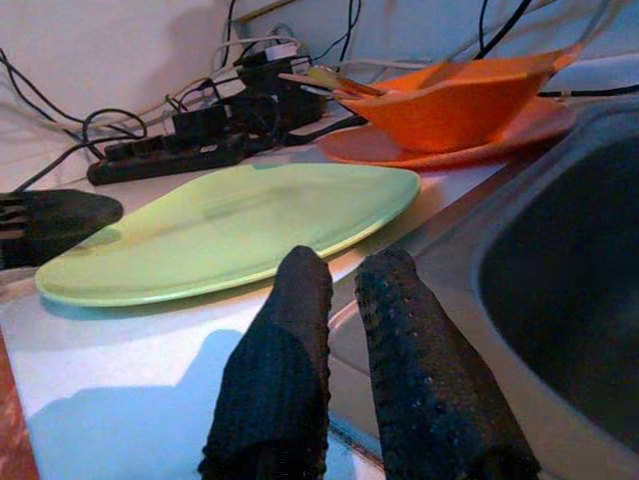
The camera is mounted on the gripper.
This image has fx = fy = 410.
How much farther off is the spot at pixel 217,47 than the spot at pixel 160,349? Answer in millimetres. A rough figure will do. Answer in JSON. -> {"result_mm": 638}
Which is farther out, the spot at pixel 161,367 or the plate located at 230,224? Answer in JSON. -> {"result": "plate located at 230,224"}
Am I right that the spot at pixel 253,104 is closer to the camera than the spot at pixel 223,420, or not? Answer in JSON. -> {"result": false}
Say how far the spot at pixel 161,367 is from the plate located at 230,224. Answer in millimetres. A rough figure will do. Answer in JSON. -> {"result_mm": 138}
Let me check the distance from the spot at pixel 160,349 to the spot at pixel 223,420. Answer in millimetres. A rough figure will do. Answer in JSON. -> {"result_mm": 121}
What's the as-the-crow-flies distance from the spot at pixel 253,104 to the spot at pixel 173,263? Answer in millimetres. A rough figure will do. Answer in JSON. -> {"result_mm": 405}
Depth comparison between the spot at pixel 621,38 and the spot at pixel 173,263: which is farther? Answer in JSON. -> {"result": "spot at pixel 621,38"}
